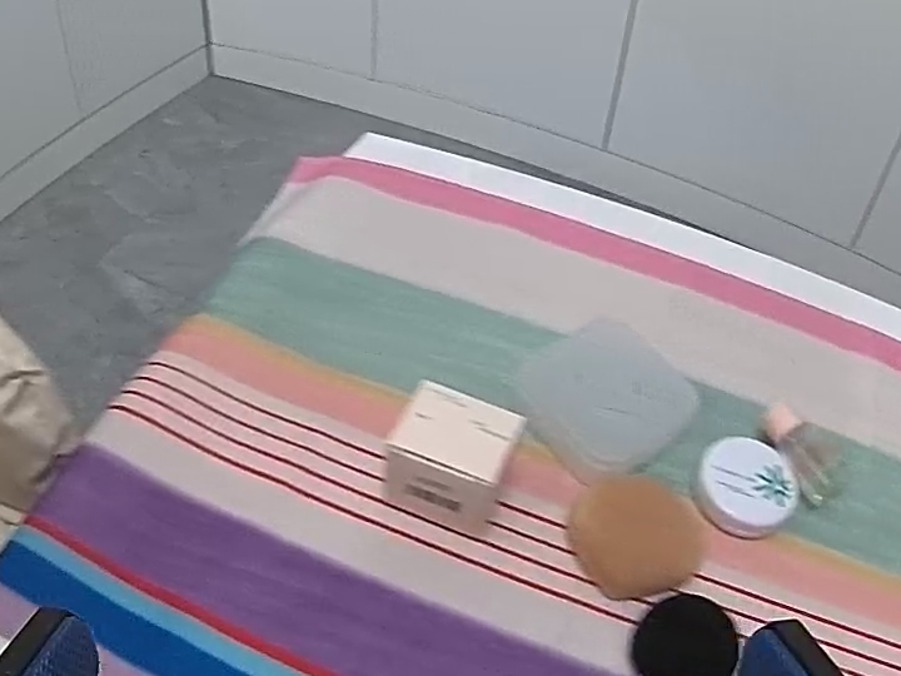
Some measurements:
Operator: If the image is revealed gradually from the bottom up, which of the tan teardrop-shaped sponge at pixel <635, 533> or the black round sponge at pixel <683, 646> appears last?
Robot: the tan teardrop-shaped sponge
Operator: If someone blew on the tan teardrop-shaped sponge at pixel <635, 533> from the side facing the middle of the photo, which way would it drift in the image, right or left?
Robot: right
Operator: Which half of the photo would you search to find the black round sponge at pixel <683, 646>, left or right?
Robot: right
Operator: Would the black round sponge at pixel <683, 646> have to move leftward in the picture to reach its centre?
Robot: yes
